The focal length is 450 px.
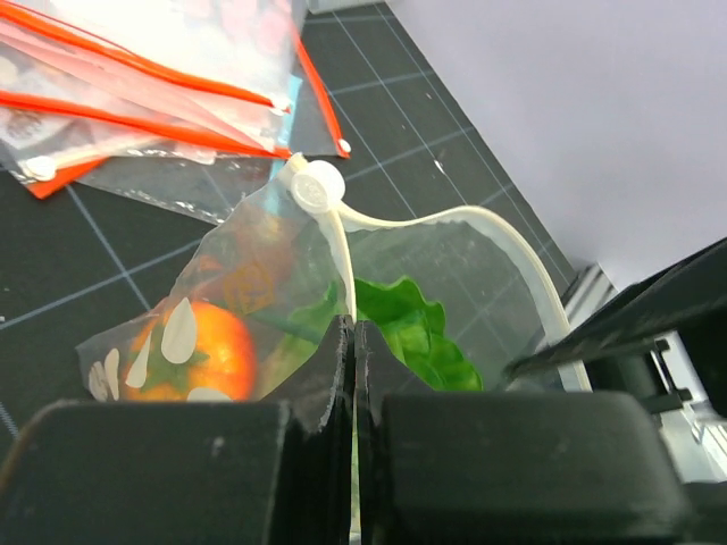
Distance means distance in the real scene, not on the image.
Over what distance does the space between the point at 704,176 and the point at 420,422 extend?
723 mm

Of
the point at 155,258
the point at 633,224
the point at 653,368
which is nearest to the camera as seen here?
the point at 155,258

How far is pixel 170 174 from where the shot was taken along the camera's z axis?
0.384 m

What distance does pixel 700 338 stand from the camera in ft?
0.553

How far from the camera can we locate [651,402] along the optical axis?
1.315 feet

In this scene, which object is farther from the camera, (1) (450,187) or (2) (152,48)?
(1) (450,187)

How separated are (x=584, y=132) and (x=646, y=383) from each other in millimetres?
401

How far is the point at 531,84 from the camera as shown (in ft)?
2.201

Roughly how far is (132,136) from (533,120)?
0.571 meters

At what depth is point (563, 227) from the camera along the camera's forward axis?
728 mm

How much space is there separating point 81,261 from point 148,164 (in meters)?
0.103

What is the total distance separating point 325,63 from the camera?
0.561 m

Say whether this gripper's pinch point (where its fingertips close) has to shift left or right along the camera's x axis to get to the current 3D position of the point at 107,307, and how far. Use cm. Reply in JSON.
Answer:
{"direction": "left", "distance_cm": 18.2}

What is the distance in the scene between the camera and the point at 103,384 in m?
0.286

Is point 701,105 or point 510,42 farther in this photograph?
point 510,42

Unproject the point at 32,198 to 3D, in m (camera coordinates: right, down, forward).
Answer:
(-0.241, -0.056, 0.319)

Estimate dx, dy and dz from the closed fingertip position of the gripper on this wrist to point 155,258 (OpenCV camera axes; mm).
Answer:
(-162, -31, 201)

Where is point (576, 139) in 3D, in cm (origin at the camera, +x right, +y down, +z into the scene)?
(31.7, -20.3, 66.2)

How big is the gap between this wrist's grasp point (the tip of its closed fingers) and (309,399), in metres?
0.070

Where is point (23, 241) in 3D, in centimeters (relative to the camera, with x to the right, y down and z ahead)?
(-23.7, -2.3, 30.6)

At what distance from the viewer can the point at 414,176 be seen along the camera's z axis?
56.7 centimetres

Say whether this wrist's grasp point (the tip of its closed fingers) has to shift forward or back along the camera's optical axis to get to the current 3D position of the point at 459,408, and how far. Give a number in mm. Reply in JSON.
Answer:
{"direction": "back", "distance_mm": 115}

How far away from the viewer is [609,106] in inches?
24.32

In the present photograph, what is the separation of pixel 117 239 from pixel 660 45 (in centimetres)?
65.8

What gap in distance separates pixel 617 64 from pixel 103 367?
685mm

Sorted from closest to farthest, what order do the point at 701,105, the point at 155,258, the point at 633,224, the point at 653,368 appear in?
1. the point at 155,258
2. the point at 653,368
3. the point at 701,105
4. the point at 633,224

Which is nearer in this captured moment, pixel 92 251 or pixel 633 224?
pixel 92 251
